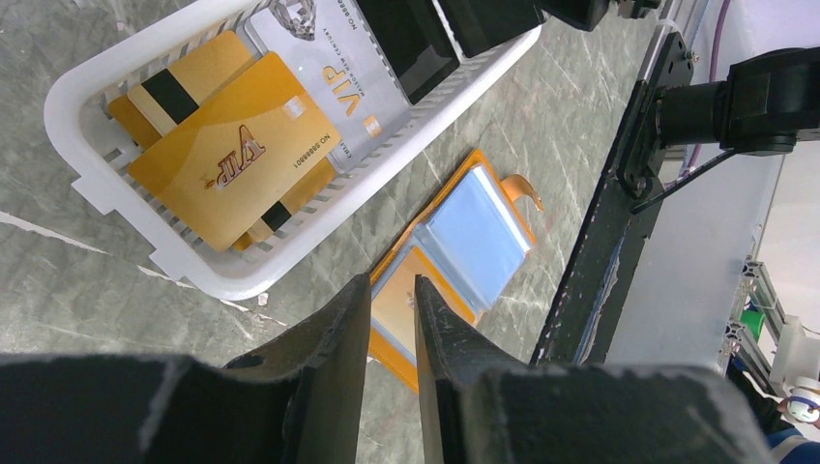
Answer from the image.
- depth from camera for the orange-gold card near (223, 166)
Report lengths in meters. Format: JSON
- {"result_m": 0.191}
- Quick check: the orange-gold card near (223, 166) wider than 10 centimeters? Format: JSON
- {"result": false}
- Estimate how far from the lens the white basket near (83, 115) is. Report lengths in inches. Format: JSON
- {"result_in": 6.0}
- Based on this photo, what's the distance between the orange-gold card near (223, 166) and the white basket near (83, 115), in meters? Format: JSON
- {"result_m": 0.054}
